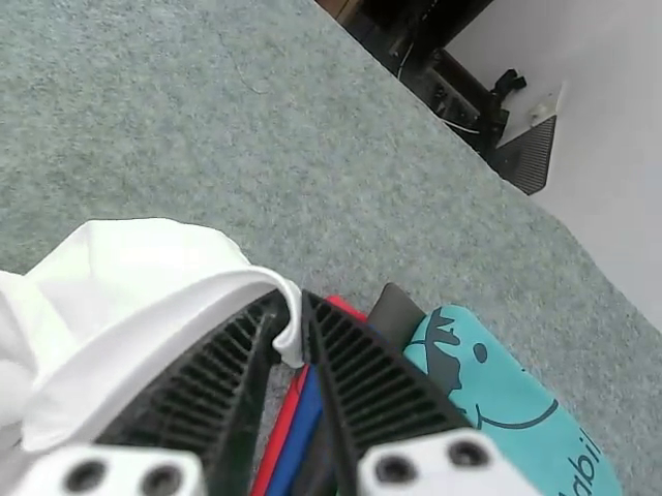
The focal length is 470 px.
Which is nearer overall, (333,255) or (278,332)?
(278,332)

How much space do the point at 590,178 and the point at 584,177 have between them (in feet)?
0.05

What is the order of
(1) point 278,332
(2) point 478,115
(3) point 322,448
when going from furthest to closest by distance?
(2) point 478,115 > (3) point 322,448 > (1) point 278,332

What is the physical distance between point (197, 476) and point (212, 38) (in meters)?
0.30

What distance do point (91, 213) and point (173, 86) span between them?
0.316 feet

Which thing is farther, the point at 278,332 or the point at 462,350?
the point at 462,350

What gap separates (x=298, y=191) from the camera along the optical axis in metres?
0.30

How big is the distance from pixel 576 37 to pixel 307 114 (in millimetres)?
1364

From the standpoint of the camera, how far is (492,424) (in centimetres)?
23.6

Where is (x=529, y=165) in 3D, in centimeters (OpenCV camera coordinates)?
(52.6, -20.1, 121.5)

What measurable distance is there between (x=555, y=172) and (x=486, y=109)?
1.737ft

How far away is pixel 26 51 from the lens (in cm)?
24.6

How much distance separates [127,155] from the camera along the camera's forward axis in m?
0.25

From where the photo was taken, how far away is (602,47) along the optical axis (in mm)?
1220

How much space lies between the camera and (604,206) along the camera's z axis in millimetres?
917

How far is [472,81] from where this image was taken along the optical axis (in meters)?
1.62

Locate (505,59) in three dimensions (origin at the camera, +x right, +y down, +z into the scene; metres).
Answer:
(0.597, -0.611, 1.564)

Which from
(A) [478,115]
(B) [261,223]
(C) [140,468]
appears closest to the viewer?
(C) [140,468]

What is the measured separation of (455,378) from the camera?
237 mm

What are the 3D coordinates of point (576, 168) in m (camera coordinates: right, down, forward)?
(0.561, -0.167, 1.053)

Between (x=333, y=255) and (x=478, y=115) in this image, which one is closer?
(x=333, y=255)

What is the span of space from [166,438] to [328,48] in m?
0.34

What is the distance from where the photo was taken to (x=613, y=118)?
1.04 meters
